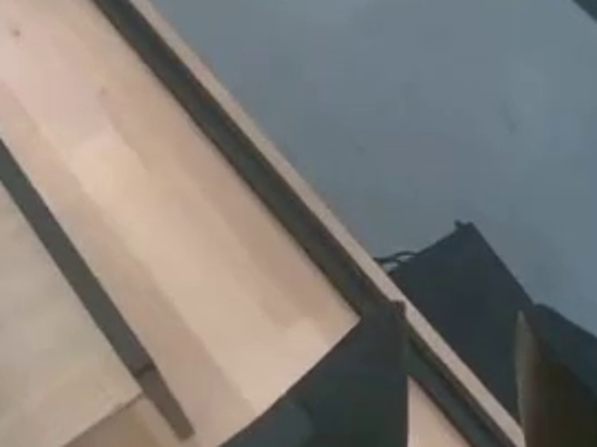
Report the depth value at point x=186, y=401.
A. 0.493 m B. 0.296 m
A
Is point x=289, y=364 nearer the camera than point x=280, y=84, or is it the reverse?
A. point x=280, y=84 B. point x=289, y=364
B
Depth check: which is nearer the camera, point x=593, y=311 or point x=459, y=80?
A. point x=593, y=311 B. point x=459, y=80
A
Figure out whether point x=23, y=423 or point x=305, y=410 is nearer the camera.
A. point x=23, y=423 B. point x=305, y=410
B
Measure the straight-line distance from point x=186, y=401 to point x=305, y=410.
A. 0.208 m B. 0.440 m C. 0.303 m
B
